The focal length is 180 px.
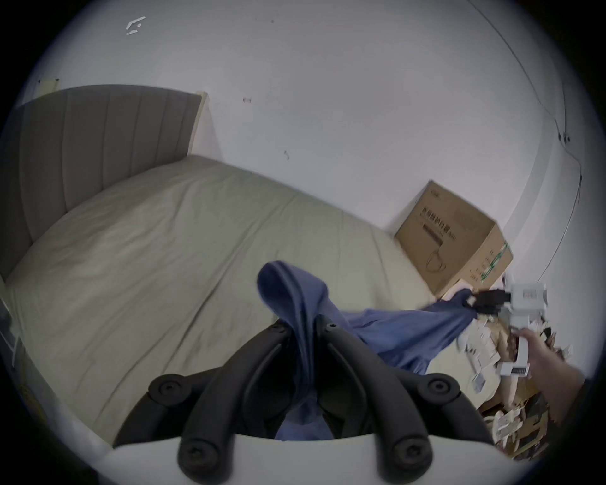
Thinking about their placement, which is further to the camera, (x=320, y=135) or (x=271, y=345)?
(x=320, y=135)

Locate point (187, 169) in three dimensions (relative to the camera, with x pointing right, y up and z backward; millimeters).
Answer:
(-542, 347, -680)

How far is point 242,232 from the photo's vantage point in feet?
1.629

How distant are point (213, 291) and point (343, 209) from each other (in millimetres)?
987

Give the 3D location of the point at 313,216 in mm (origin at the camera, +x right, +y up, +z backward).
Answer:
(47, 122, -810)

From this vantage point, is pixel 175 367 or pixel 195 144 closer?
pixel 175 367

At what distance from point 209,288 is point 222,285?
0.028 m

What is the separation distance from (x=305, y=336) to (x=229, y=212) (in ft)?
1.756

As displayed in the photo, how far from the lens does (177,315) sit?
0.783 feet

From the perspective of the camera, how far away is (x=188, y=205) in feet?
1.571

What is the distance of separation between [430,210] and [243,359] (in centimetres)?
125.7

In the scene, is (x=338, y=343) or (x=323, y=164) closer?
(x=338, y=343)

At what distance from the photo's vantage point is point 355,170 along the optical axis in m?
0.996

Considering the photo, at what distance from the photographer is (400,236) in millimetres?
1182

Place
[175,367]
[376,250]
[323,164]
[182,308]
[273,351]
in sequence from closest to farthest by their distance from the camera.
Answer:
[273,351] < [175,367] < [182,308] < [376,250] < [323,164]

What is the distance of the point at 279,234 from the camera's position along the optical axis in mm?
575

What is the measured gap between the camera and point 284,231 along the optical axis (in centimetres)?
59.8

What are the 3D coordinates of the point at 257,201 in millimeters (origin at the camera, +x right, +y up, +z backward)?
(-184, 170, -699)

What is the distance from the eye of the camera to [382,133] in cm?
85.9

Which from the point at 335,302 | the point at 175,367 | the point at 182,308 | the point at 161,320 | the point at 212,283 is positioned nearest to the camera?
the point at 175,367

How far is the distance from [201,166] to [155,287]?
73.3cm

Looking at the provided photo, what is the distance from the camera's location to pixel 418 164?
0.946m

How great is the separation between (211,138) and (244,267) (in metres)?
0.911
